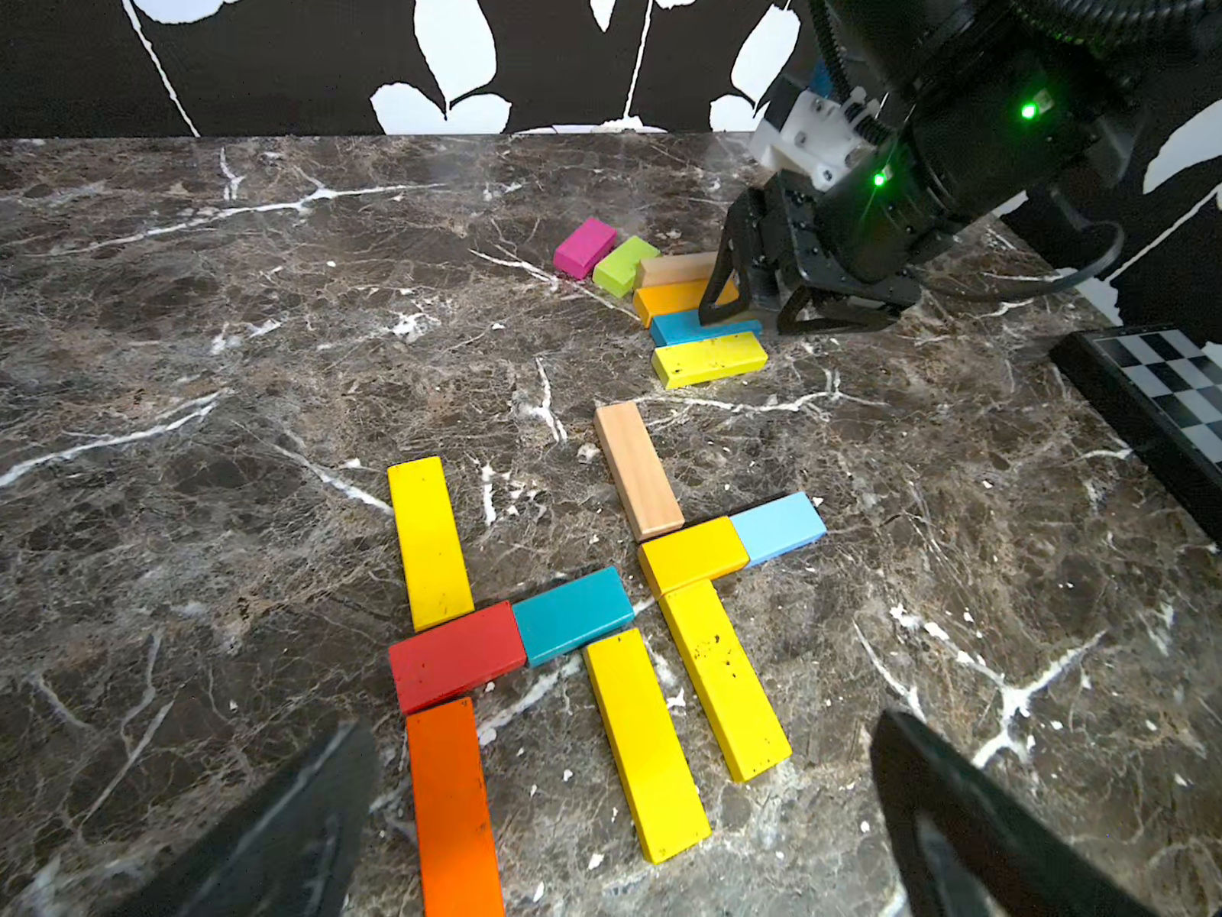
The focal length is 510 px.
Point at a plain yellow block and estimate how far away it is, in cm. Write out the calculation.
Pixel: (438, 587)
Opposite edges: (409, 462), (445, 620)
Span in pixels = √((445 − 409)² + (620 − 462)²) = 162 px
Physical span ≈ 8.8 cm
Distance = focal length × physical span ÷ span in pixels = 510 × 8.8 ÷ 162 = 27.7 cm
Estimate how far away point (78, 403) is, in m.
0.296
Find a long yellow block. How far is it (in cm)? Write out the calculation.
Pixel: (703, 552)
Opposite edges: (644, 572), (739, 540)
Span in pixels = √((739 − 644)² + (572 − 540)²) = 100 px
Physical span ≈ 6.2 cm
Distance = focal length × physical span ÷ span in pixels = 510 × 6.2 ÷ 100 = 31.6 cm
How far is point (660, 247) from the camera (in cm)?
48.2
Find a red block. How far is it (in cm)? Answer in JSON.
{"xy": [454, 657], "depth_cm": 24.7}
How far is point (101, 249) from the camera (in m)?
0.358
